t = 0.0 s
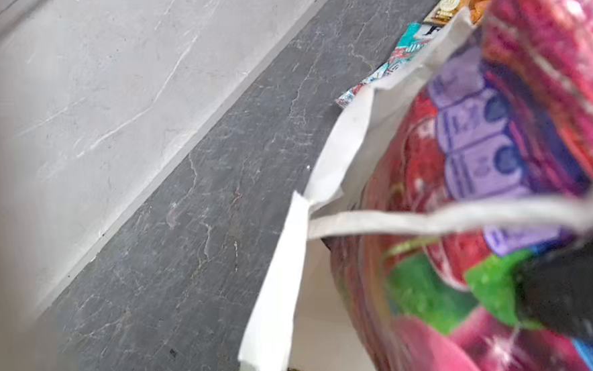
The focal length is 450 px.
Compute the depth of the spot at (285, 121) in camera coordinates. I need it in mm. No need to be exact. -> 545 millimeters
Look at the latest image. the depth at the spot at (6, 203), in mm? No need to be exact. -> 450 millimeters
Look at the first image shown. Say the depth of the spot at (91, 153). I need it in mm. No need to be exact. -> 505 millimeters
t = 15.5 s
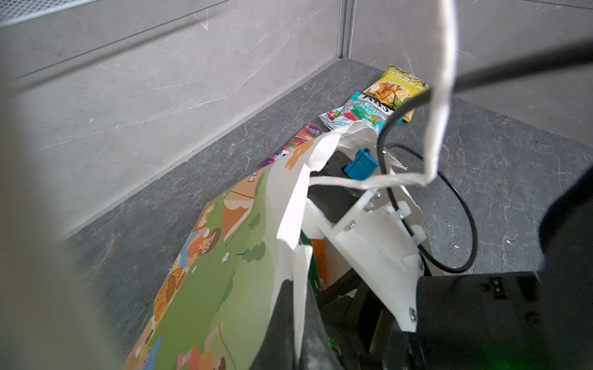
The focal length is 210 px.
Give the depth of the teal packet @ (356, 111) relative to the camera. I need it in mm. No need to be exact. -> 476 millimeters
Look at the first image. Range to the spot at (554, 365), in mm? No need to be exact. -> 85 millimeters
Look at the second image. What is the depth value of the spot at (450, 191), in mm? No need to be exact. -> 381 millimeters
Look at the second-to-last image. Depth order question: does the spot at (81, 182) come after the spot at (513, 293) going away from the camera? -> Yes
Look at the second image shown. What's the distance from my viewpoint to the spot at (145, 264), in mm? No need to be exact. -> 347 millimeters
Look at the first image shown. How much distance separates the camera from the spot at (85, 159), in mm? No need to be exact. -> 502 millimeters
